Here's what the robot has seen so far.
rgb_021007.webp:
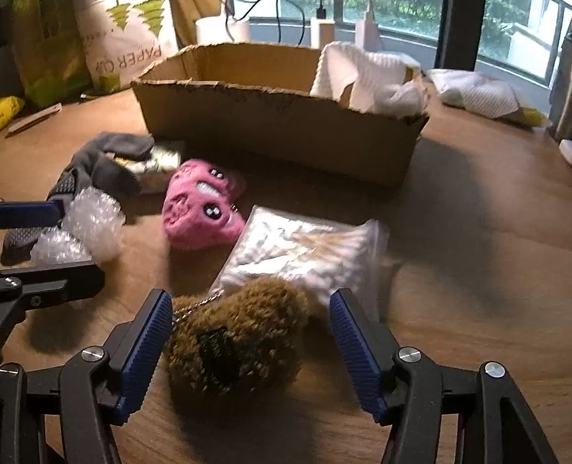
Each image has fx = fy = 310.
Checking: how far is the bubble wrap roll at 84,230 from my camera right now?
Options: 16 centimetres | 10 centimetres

16 centimetres

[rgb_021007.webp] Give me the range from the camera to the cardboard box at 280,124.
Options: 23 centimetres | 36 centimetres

23 centimetres

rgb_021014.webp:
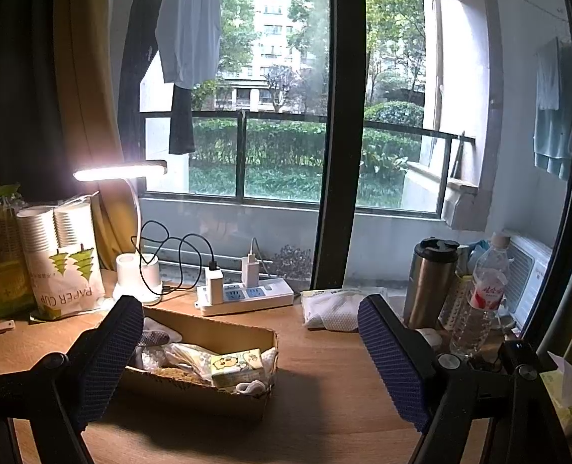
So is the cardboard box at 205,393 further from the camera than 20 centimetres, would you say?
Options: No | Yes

Yes

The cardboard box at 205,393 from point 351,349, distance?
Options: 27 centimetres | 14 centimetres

27 centimetres

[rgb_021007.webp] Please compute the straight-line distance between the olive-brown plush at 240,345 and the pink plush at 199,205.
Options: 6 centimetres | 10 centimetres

10 centimetres

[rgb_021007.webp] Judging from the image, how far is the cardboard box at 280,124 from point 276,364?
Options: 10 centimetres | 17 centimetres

17 centimetres

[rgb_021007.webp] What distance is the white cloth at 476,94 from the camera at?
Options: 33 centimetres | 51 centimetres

33 centimetres

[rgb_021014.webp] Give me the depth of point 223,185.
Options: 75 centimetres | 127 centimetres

75 centimetres

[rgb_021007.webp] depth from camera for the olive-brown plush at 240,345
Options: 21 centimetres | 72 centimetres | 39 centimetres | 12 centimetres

12 centimetres

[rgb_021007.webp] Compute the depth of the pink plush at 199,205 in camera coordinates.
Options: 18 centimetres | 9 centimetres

18 centimetres

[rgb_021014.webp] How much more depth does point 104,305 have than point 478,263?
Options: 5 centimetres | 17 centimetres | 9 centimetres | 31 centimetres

9 centimetres

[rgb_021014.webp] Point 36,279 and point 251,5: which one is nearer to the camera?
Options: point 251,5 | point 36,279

point 36,279

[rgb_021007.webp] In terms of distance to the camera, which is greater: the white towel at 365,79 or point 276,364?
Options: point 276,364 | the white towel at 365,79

the white towel at 365,79

